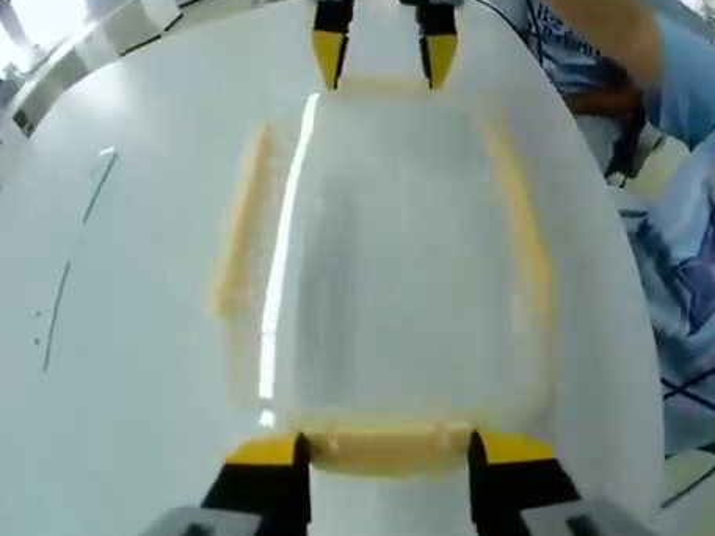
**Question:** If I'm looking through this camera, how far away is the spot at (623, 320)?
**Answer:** Around 0.188 m.

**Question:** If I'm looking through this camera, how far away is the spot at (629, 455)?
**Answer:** Around 0.144 m.

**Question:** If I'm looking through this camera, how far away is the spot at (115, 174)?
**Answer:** Around 0.326 m.

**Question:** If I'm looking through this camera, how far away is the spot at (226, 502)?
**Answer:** Around 0.065 m.

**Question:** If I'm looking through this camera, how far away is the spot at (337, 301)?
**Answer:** Around 0.216 m.

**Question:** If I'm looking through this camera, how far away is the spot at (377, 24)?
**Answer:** Around 0.409 m.

